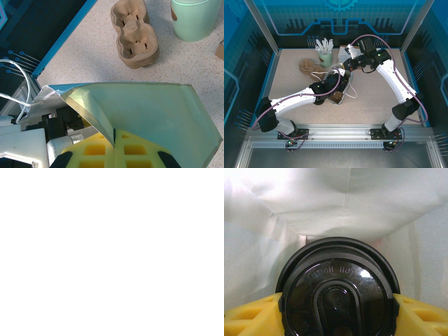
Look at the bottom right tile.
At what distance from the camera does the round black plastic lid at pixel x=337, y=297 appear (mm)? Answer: approx. 79 mm
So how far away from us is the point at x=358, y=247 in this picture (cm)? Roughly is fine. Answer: approx. 9 cm
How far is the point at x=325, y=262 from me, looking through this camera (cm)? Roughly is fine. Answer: approx. 8 cm
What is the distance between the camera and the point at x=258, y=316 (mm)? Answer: approx. 64 mm
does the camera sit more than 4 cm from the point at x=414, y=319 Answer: yes
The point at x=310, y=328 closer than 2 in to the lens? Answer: no
